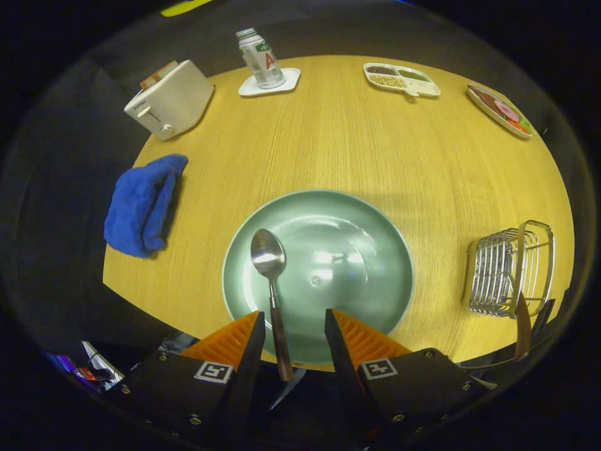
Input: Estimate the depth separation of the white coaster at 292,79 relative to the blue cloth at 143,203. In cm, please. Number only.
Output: 11.4
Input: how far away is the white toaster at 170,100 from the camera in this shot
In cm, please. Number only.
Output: 26.1
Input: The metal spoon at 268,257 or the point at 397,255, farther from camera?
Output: metal spoon at 268,257
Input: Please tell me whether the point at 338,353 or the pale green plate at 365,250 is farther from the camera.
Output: pale green plate at 365,250
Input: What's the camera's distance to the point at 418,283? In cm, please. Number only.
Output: 18.9
